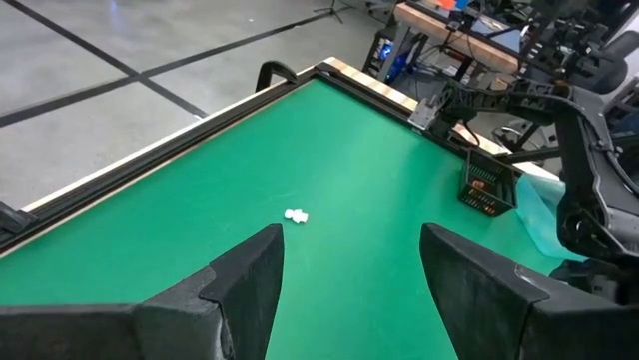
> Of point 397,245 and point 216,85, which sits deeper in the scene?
Probably point 216,85.
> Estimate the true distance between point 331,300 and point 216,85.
Straight line: 76.4in.
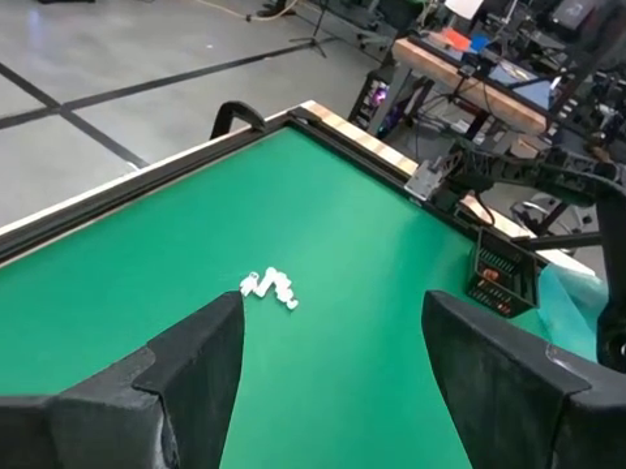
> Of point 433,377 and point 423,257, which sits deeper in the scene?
Probably point 423,257.
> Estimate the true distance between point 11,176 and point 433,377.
Straight line: 64.3in.
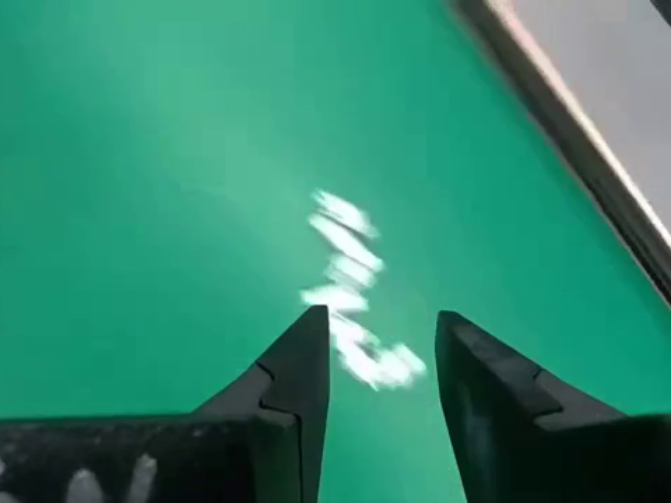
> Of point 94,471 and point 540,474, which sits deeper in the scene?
Probably point 540,474.
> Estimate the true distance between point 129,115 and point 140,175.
Straight line: 2.3in.
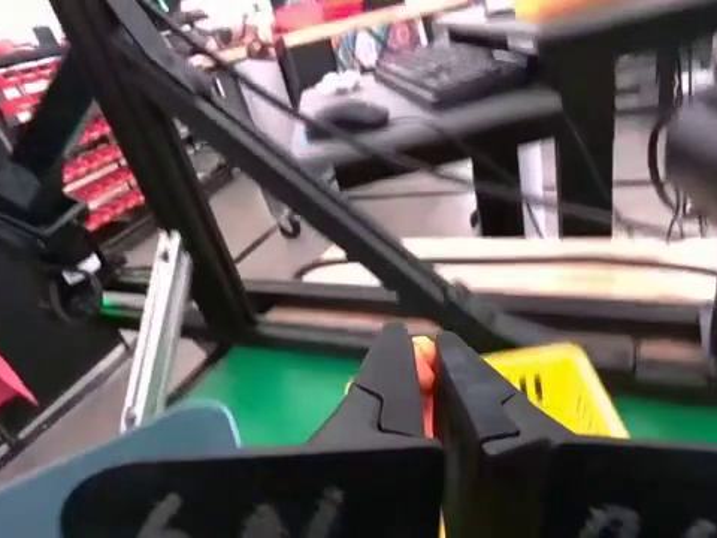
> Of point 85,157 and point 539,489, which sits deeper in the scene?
Probably point 85,157.
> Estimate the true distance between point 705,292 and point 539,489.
Straight line: 13.0in.
